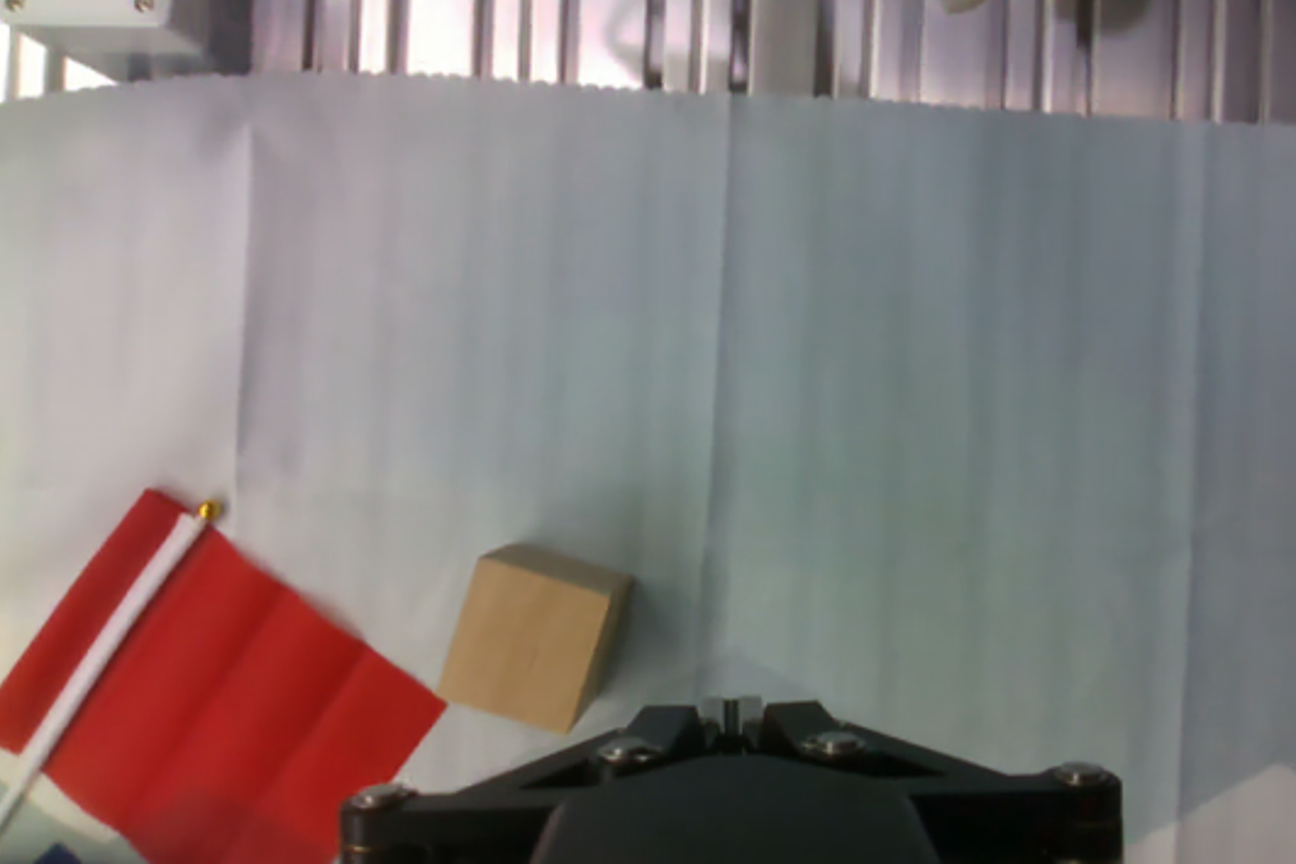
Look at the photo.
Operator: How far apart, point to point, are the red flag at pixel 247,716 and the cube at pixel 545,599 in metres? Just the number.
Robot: 0.169
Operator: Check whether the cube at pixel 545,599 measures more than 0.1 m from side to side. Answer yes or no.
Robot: no
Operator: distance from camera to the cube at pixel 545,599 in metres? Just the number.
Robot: 0.452
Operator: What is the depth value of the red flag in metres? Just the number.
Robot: 0.509
